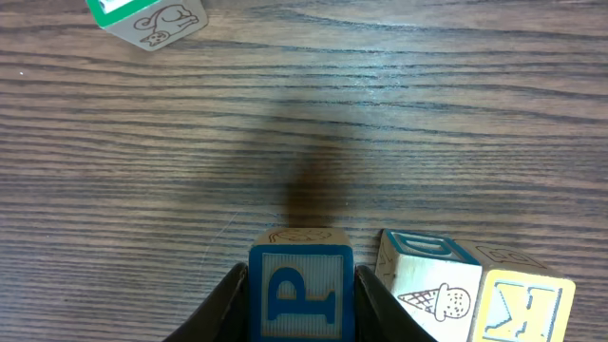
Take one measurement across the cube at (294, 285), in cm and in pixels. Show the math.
True span ≈ 2.8 cm
Endpoints: (250, 285), (353, 285)
Span in pixels = 353 - 250 = 103 px
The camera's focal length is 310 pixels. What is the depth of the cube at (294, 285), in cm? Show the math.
Depth = focal length × true span / span in pixels = 310 × 2.8 / 103 = 8.4 cm
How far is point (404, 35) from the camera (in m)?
0.126
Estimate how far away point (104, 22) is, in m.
0.103
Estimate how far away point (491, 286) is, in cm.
10.4
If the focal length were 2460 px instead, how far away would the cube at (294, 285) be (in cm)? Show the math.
Depth = focal length × true span / span in pixels = 2460 × 2.8 / 103 = 66.9 cm
